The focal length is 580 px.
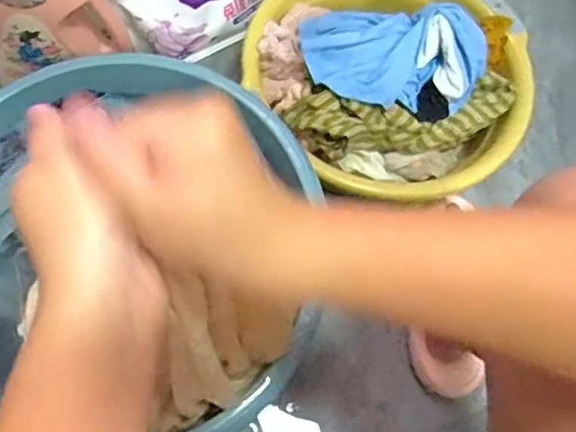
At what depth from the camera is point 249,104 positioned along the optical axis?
2.221 ft

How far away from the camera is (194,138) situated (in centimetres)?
23.6

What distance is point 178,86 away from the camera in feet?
2.251

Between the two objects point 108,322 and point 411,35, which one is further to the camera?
point 411,35

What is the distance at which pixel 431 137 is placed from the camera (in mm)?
749

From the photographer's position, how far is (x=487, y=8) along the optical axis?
32.11 inches

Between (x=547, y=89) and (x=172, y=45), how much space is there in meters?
0.596

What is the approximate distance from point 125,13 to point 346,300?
654 millimetres

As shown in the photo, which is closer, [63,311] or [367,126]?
[63,311]

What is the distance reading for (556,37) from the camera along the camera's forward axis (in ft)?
3.833

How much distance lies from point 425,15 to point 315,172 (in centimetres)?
23.8

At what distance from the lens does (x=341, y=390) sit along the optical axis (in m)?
0.748

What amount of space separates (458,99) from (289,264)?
550 millimetres

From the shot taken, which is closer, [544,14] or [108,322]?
[108,322]

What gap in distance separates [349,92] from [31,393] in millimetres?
563

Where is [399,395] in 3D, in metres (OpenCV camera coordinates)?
(0.130, 0.213, 0.742)

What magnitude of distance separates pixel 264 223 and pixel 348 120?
0.442 m

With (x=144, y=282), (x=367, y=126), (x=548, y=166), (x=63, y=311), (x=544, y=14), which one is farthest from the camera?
(x=544, y=14)

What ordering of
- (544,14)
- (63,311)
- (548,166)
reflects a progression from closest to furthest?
(63,311) < (548,166) < (544,14)

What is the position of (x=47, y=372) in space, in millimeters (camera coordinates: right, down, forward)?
(-91, 59, 217)

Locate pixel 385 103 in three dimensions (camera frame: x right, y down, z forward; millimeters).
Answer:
(117, -138, 718)

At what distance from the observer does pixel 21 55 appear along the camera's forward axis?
721mm

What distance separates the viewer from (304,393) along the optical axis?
75.1cm
